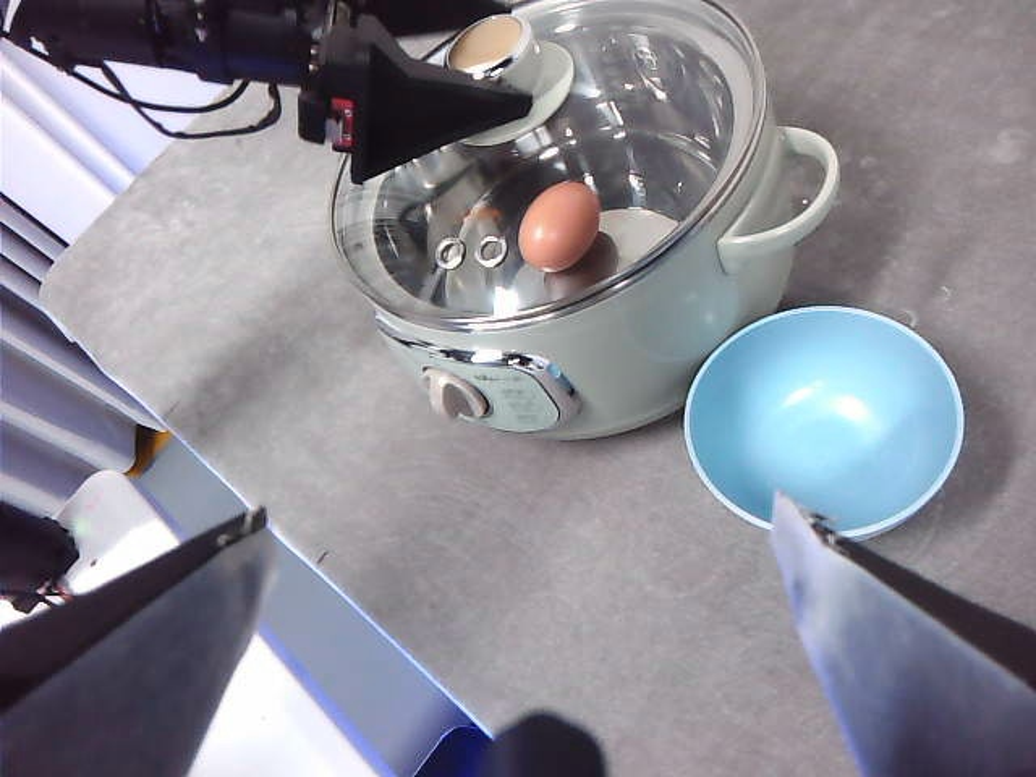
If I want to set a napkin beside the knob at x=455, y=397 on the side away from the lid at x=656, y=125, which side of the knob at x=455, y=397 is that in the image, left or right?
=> left
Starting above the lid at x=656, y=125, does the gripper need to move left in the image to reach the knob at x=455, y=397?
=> yes
